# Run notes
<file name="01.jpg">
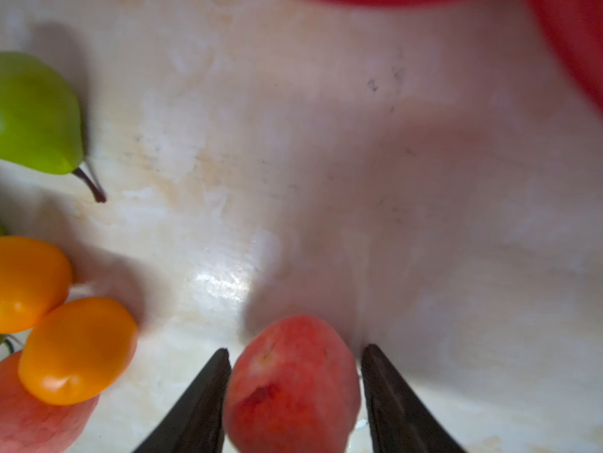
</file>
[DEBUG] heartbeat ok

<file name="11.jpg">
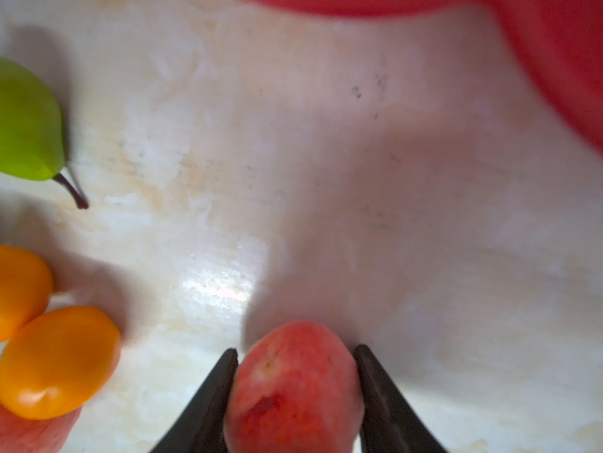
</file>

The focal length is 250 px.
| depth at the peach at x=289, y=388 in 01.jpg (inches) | 2.7 |
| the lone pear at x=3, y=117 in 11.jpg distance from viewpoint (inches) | 2.7 |
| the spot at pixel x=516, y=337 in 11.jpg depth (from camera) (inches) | 3.6 |
